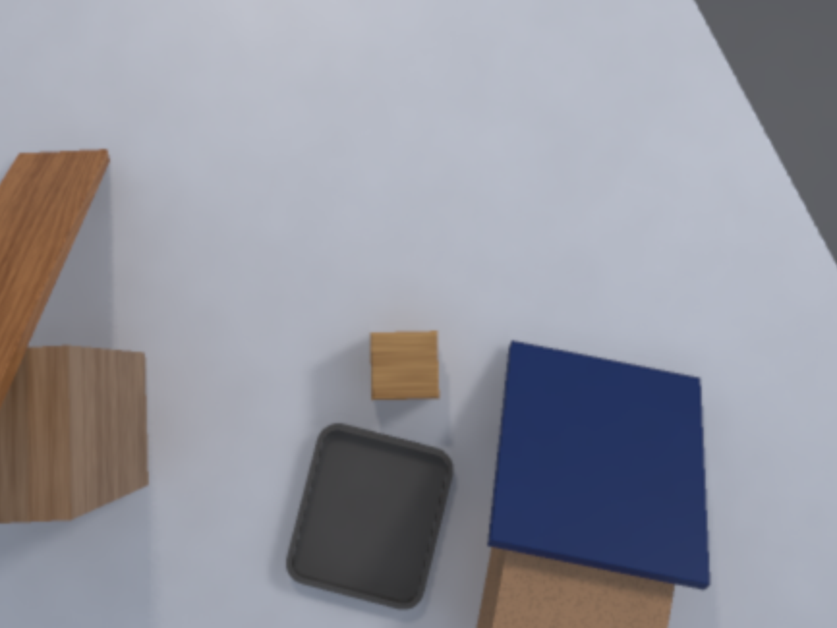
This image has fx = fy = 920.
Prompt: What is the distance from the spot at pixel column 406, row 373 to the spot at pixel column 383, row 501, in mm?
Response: 89

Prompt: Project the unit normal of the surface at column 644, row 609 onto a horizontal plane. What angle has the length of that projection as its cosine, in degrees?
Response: 90

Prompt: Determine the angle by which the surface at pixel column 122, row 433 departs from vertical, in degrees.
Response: 0

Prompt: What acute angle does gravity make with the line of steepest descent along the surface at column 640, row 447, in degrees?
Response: 58

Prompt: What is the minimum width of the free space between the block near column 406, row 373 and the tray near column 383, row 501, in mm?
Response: 20

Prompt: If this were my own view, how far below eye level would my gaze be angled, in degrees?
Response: 86

